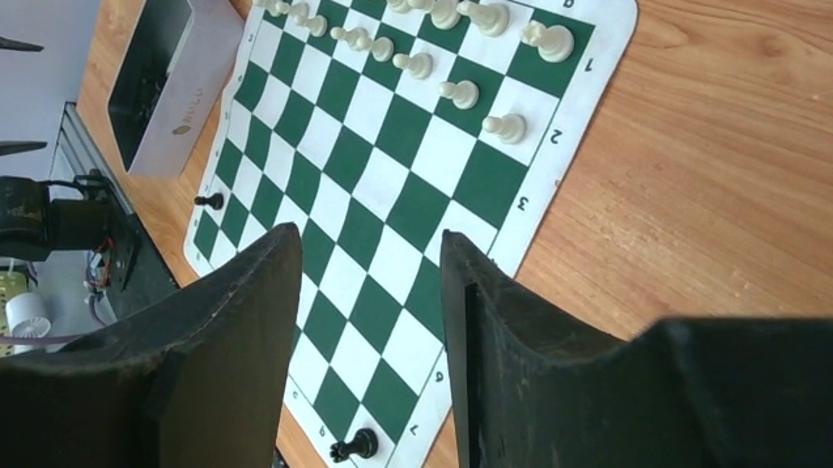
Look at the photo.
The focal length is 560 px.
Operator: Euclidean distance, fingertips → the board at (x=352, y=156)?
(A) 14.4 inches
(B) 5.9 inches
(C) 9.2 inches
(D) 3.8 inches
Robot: (C)
